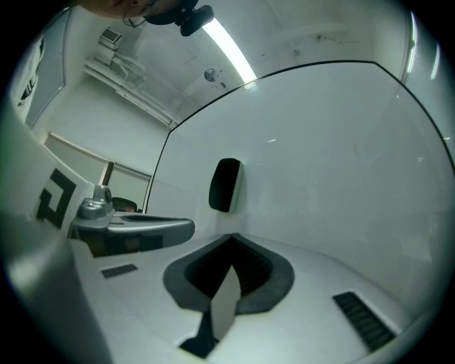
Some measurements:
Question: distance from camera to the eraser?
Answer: The estimated depth of the eraser from the camera is 21.5 cm.

